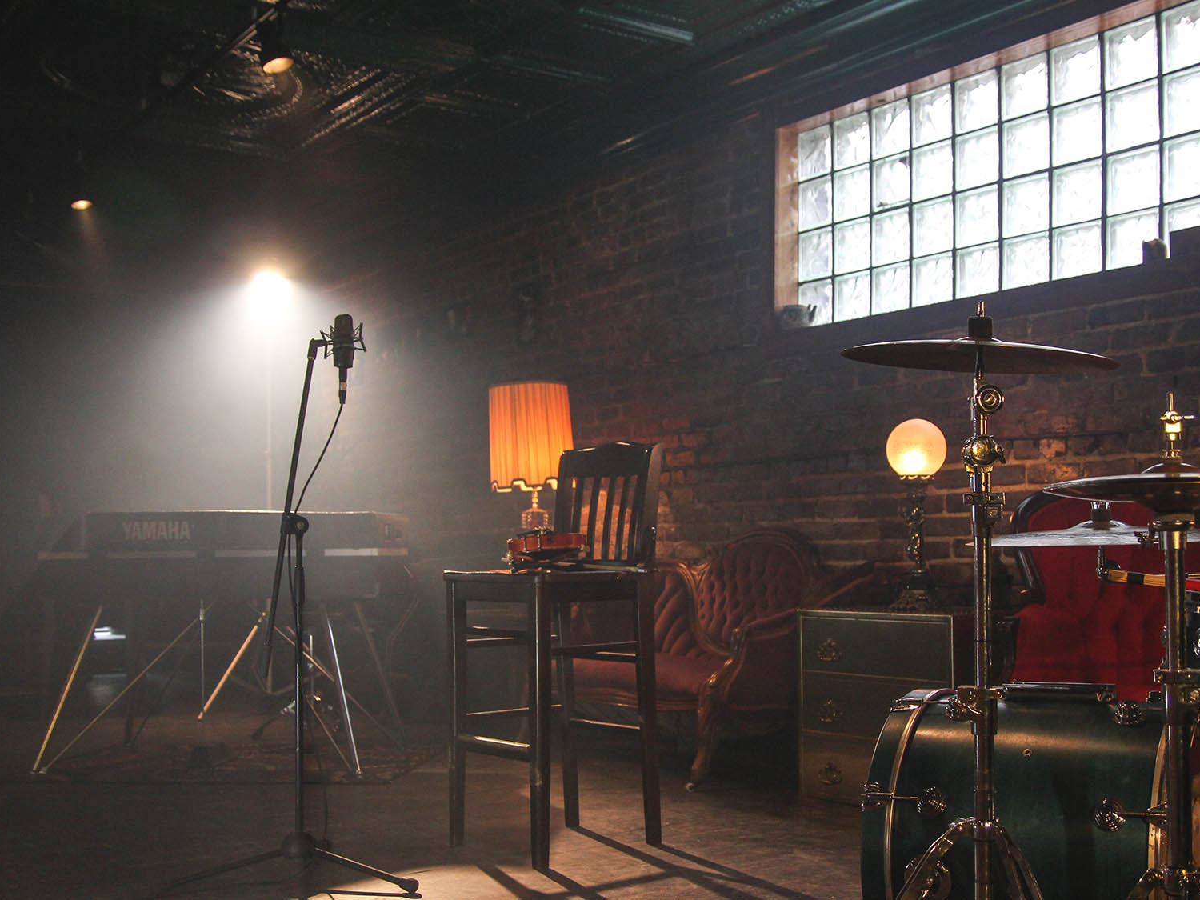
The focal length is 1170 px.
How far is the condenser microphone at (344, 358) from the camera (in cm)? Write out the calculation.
Edges: (334, 318), (346, 400)
Actual span across the line of sight ≈ 23.1 cm
Apparent span = sqrt((346 - 334)^2 + (400 - 318)^2) = 83 px
Depth = focal length * actual span / apparent span = 1170 * 23.1 / 83 = 325.6 cm
